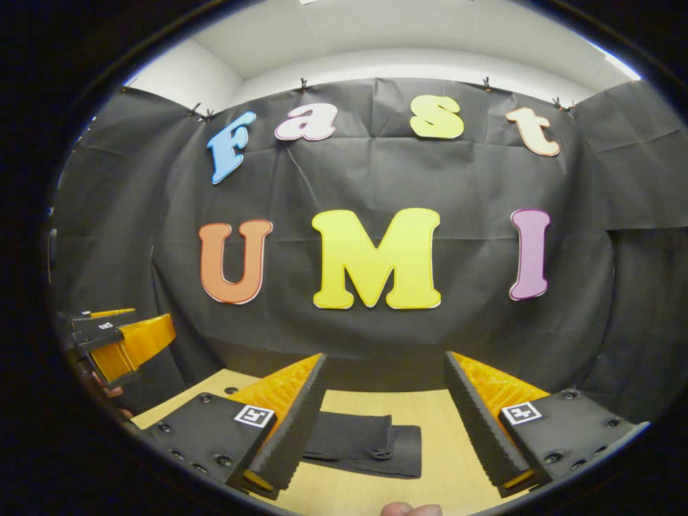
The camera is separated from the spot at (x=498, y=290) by 0.50 metres.
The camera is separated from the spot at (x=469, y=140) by 0.55 metres.
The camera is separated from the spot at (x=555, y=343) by 0.43 metres.
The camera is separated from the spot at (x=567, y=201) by 0.45 metres.
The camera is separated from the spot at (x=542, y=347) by 0.45 metres.
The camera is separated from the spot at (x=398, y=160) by 0.58 metres.
